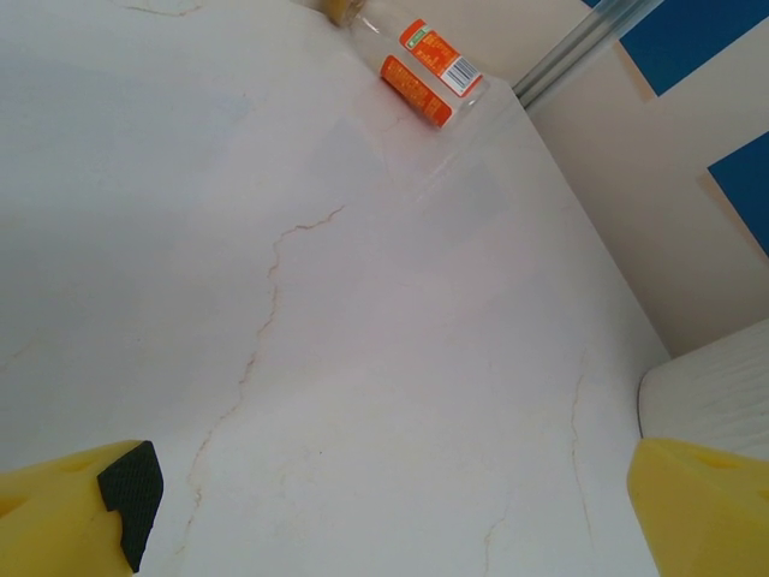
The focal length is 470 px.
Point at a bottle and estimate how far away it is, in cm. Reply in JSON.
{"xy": [397, 42], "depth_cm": 40.6}
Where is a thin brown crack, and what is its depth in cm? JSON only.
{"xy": [194, 477], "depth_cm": 18.9}
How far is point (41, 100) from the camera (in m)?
0.22
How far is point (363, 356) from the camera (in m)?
0.27
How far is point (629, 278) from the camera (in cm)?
65.0
